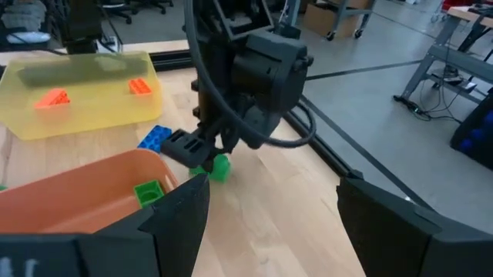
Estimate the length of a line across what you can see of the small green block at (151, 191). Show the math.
Real size ≈ 3.1 cm
Opposite edges: (137, 198), (160, 188)
Size in pixels = √((160 - 137)² + (198 - 188)²) = 25 px
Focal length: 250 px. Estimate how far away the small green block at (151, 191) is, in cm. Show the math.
Distance = focal length · real size / size in pixels = 250 · 3.1 / 25 = 31.0 cm
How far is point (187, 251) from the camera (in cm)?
7.9
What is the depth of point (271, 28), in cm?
27.9
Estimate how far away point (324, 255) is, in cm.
33.4
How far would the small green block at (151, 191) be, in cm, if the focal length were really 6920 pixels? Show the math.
Distance = focal length · real size / size in pixels = 6920 · 3.1 / 25 = 858.1 cm
